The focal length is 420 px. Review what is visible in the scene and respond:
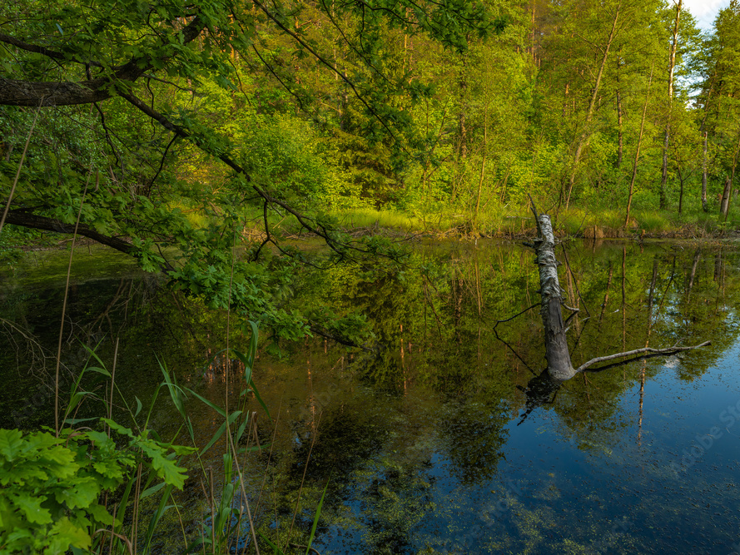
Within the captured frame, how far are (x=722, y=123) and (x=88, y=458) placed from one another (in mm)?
28083

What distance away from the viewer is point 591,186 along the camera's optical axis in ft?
64.1

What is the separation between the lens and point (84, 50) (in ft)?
8.20

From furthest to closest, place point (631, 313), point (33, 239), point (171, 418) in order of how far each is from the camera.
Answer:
point (631, 313) → point (33, 239) → point (171, 418)

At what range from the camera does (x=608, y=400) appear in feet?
12.5

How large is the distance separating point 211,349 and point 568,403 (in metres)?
4.08

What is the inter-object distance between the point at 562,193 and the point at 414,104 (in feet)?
50.3

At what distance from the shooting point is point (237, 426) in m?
3.42

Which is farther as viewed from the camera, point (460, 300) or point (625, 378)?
point (460, 300)

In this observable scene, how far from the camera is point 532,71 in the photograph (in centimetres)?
2704

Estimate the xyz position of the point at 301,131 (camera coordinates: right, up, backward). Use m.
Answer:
(-3.24, 6.93, -19.99)

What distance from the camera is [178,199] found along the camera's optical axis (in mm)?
3790

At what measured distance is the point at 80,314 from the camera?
6553 mm

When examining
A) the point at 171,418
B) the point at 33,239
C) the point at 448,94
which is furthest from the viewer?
the point at 448,94

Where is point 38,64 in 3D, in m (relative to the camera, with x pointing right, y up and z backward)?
(-2.49, 1.60, -3.19)

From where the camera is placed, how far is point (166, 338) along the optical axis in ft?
19.3

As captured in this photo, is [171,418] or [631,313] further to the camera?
[631,313]

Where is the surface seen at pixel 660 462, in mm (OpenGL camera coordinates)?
(2051, -1304, -2930)

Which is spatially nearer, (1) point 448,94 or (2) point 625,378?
(2) point 625,378

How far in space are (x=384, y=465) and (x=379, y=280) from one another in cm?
707

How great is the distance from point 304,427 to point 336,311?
3.22 metres

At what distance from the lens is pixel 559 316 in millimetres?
4489

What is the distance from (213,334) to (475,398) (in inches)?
145
